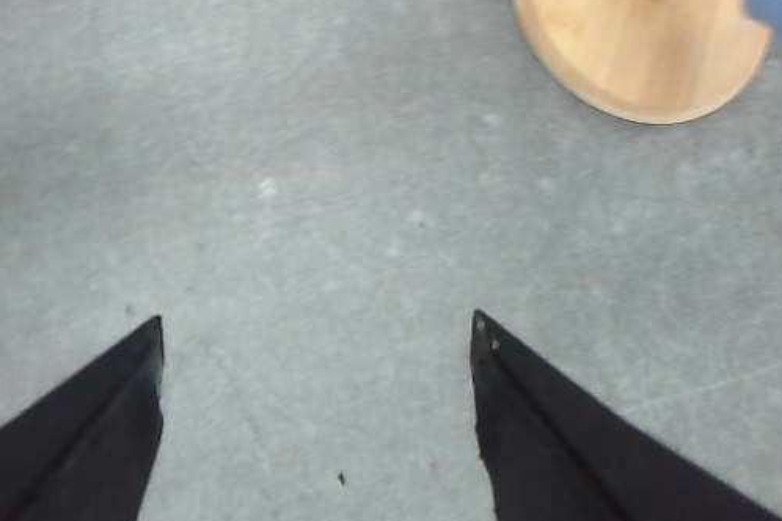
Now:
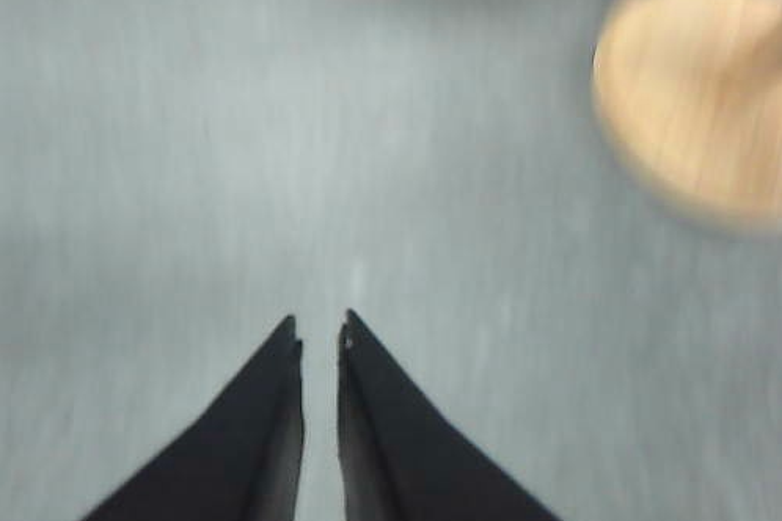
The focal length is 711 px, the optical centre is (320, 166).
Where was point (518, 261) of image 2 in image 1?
[431, 161]
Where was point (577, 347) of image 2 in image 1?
[484, 246]
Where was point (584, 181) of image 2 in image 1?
[499, 79]
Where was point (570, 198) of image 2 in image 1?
[485, 97]
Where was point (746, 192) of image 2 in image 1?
[653, 91]
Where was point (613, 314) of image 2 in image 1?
[520, 213]
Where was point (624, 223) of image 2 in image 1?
[535, 122]
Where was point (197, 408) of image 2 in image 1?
[96, 321]
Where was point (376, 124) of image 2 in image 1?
[286, 15]
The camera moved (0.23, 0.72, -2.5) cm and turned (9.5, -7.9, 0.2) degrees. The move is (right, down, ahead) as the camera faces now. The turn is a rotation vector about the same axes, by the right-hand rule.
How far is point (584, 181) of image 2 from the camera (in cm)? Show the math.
Same point in image 1: (499, 79)
Lens distortion: small
With the camera's turn undone = (499, 79) rotated by (-9.5, 7.9, -0.2) degrees = (606, 195)
Disparity in x = 606 - 584 = 22 px
Pixels from centre = 606 - 320 = 286 px
Depth = (focal length * move right - pixels from centre * move ahead) / disparity = (711 * 0.23 - 286 * (-2.5)) / 22 = (163.53 - (-715)) / 22 = 878.53 / 22 = 39.9 cm
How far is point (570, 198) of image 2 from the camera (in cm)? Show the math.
Same point in image 1: (485, 97)
Lens distortion: small
With the camera's turn undone = (485, 97) rotated by (-9.5, 7.9, -0.2) degrees = (592, 214)
Disparity in x = 592 - 570 = 22 px
Pixels from centre = 592 - 320 = 272 px
Depth = (focal length * move right - pixels from centre * move ahead) / disparity = (711 * 0.23 - 272 * (-2.5)) / 22 = (163.53 - (-680)) / 22 = 843.53 / 22 = 38.3 cm
